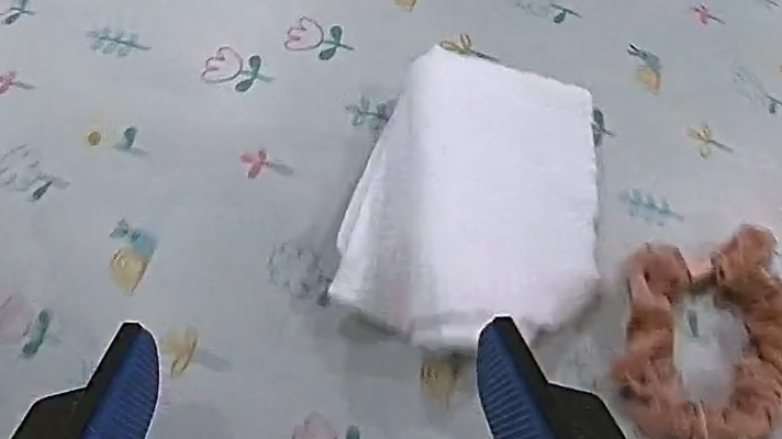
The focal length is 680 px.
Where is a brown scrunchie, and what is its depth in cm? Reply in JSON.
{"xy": [764, 374], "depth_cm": 16.8}
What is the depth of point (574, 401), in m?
0.09
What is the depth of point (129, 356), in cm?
10.9
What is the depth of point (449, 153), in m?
0.19
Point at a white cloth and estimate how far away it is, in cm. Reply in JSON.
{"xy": [472, 211], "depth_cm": 17.9}
